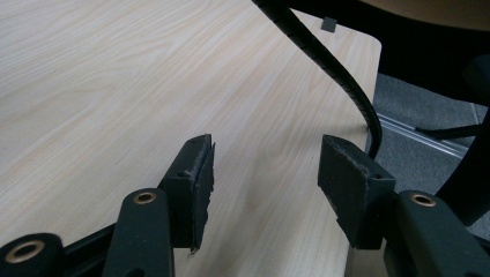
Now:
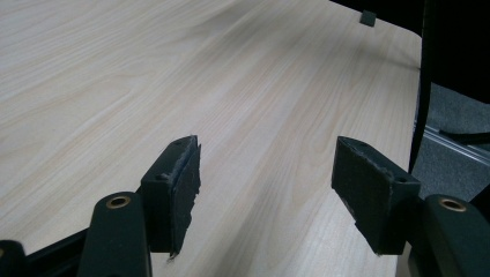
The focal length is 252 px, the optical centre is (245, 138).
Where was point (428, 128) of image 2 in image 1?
[404, 126]
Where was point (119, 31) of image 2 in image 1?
[79, 47]
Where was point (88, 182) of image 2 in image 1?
[39, 199]
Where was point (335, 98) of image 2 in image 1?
[294, 102]
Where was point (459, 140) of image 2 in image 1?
[434, 136]
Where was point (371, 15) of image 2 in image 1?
[332, 21]
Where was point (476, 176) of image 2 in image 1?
[452, 169]
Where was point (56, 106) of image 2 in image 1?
[8, 124]
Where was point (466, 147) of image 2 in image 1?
[441, 142]
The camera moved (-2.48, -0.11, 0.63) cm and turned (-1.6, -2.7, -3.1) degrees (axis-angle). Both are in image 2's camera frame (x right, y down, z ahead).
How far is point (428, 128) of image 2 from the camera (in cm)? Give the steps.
Match in image 1: (404, 126)
Lens distortion: small
With the camera's turn undone = (404, 126) rotated by (1.6, 2.7, 3.1) degrees = (422, 128)
Disparity in x = 422 - 428 = -6 px, too small to triangulate
Depth by eye ≈ 123.2 cm
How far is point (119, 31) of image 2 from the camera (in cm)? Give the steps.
Match in image 1: (79, 47)
Lens distortion: small
With the camera's turn undone = (79, 47) rotated by (1.6, 2.7, 3.1) degrees = (99, 33)
Disparity in x = 99 - 119 = -20 px
Pixels from centre = 99 - 245 = -146 px
Depth = (focal length × move right - pixels from centre × move ahead) / disparity = (252 × (-2.48) - (-146) × 0.63) / (-20) = (-624.96 - (-91.98)) / (-20) = -532.98 / (-20) = 26.6 cm
